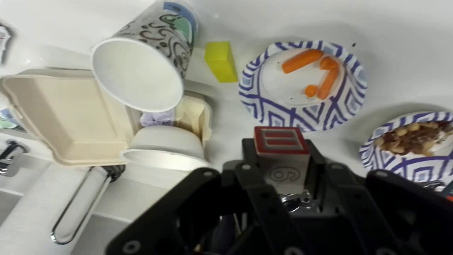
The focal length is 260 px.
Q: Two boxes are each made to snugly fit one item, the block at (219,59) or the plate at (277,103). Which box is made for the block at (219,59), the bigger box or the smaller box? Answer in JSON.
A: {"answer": "the smaller box"}
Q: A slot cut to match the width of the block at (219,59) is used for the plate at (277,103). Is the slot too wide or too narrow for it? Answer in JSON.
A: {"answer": "too narrow"}
